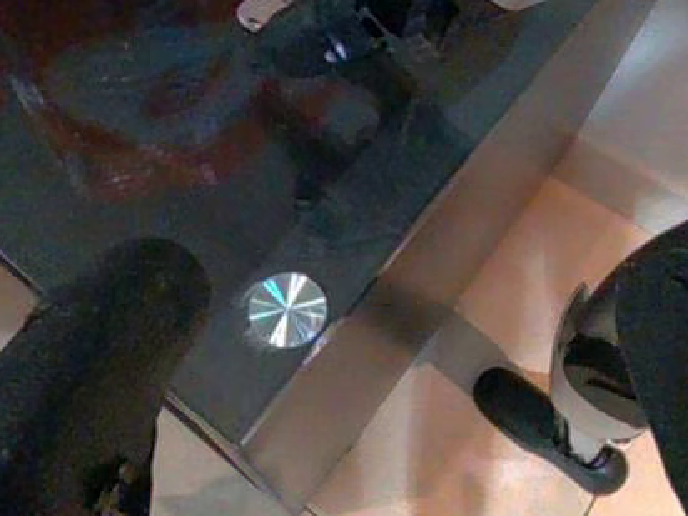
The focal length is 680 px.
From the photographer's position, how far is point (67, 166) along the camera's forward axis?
262mm

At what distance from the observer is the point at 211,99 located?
0.895 ft

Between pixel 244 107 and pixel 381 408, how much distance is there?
0.55 meters

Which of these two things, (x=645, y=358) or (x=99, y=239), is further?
(x=99, y=239)

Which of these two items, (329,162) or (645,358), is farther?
(329,162)

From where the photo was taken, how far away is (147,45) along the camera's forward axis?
283 mm

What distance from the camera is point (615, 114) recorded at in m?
0.78

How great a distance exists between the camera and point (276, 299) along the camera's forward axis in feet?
0.79

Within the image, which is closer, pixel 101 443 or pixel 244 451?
pixel 101 443

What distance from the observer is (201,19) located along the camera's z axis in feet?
0.95

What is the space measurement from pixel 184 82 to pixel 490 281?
24.00 inches

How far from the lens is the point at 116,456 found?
0.07 metres

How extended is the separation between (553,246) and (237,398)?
691 mm

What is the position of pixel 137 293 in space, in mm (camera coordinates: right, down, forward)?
(-25, 4, 82)

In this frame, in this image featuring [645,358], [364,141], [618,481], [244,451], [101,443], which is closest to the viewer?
[101,443]

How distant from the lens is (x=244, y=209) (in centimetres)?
25.4

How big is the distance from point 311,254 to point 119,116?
9.9 cm

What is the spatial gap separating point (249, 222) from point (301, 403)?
7.3 centimetres

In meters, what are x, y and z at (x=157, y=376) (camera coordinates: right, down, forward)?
(-0.023, 0.015, 0.087)

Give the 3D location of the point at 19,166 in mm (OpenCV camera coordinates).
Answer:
(-126, -36, 261)

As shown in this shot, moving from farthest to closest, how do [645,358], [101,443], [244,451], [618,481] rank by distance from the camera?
[618,481] > [244,451] > [645,358] > [101,443]

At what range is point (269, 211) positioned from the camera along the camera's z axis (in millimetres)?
254

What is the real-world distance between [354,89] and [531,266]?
0.61 m
